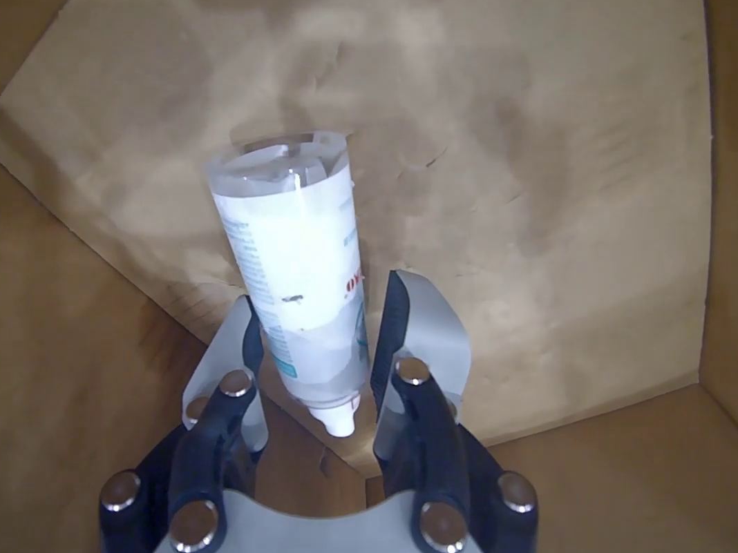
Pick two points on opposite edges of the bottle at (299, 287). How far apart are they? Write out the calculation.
True size: about 3.6 cm
Endpoints: (249, 295), (361, 279)
Apparent size = sqrt((361 - 249)^2 + (295 - 279)^2) = 113 px
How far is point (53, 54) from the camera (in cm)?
9.5
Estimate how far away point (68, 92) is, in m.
0.101
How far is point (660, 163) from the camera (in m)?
0.108
